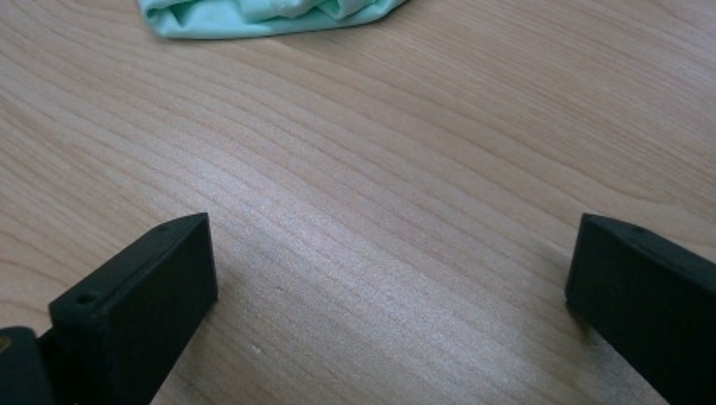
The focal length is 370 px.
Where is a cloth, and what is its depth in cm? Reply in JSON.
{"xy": [179, 19], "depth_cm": 14.6}
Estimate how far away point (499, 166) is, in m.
0.121
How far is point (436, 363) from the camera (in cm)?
9.4
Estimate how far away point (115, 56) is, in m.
0.147
